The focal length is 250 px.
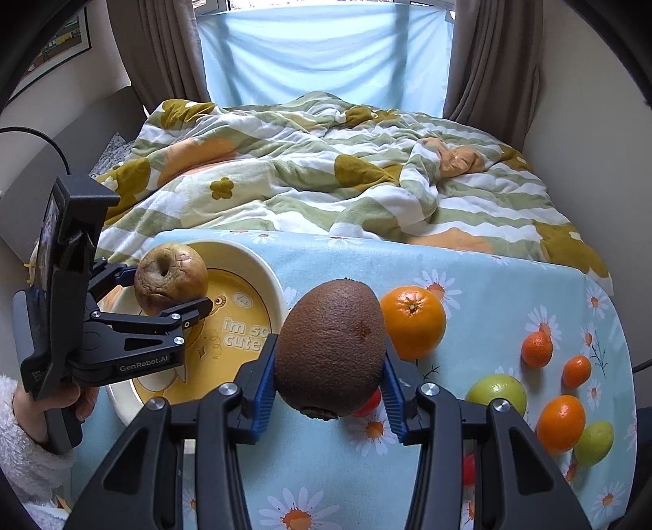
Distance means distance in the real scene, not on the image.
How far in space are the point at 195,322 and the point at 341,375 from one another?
0.14 meters

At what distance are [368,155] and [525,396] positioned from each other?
731 mm

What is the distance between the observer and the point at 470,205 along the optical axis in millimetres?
579

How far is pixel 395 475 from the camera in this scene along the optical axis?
144mm

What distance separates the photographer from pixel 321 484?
143mm

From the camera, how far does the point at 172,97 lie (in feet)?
2.88

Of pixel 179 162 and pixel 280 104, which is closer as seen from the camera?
pixel 179 162

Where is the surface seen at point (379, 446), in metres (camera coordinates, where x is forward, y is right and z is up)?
(0.159, 0.041, -0.129)

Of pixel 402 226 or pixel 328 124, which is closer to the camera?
pixel 402 226

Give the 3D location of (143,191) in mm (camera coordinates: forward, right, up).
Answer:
(592, -573, 274)

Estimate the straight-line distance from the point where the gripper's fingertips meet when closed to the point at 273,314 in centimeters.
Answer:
8.7

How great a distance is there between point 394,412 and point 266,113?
0.90 meters

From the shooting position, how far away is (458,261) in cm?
25.0

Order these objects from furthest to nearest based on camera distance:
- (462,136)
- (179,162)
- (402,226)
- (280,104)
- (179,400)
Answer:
(280,104)
(462,136)
(179,162)
(402,226)
(179,400)

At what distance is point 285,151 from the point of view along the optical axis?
68.0 centimetres

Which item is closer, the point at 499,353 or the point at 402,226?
the point at 499,353

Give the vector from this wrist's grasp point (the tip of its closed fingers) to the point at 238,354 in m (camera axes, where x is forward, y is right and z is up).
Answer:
(0.068, -0.076, -0.028)

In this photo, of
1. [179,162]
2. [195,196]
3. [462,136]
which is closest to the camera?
[195,196]

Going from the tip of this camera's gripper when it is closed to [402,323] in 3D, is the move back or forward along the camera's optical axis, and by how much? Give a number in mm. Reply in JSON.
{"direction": "forward", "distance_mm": 40}

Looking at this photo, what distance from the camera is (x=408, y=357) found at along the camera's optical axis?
17.7cm

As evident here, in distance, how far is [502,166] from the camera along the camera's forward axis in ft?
2.19

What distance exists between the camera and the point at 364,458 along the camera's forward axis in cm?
15.4

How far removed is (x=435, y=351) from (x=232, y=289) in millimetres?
197

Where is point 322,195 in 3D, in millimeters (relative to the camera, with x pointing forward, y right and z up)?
(592, -10, 204)

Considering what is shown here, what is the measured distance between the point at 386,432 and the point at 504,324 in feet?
0.52

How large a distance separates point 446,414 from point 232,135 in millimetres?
833

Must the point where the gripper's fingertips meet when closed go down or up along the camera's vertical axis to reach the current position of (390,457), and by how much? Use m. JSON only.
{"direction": "down", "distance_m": 0.102}
